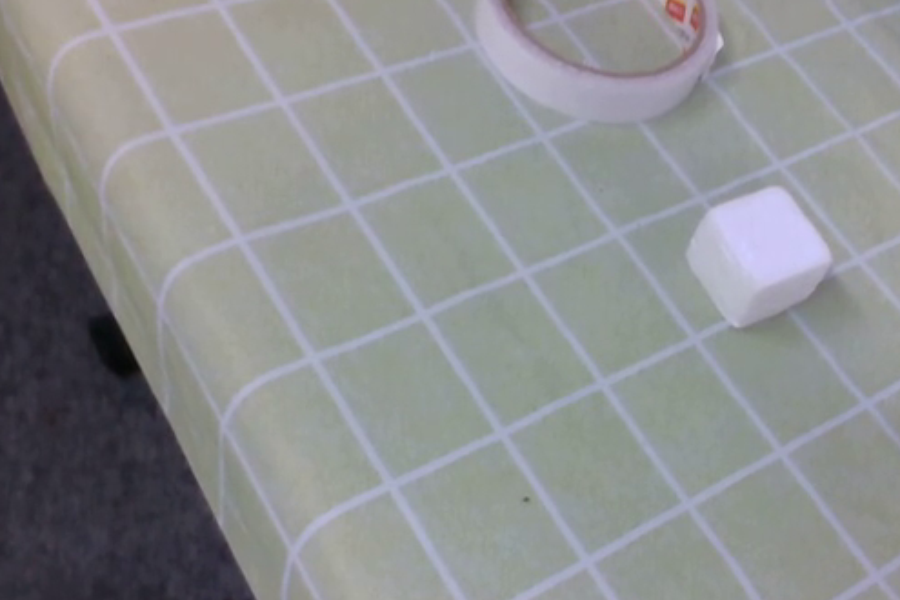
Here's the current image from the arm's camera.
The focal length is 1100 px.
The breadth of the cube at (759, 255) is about 4.2 centimetres.
